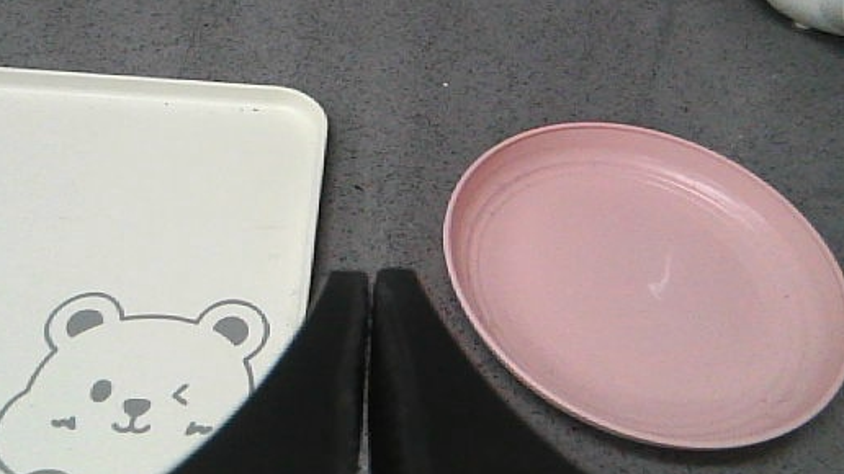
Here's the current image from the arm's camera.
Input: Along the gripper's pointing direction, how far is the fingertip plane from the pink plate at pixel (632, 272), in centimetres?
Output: 26.5
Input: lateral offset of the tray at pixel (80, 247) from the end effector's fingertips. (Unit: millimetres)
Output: left: 147
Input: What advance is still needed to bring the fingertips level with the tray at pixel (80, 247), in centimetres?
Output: 26.9
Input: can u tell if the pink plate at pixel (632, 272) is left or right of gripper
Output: right
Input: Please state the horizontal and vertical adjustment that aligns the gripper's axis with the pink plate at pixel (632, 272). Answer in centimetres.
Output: right: 13.9 and down: 15.1
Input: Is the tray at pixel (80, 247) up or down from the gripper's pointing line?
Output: down
